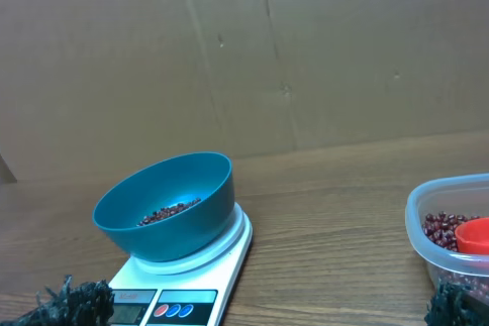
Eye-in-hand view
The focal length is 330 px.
**Question:** On which side, left or right, of the fingers is the white scale located at 171,294?
1: right 2: left
**Answer:** 2

**Question:** From the jaws, how far left or right is the blue bowl located at 193,176?
1: right 12 cm 2: left 12 cm
**Answer:** 2

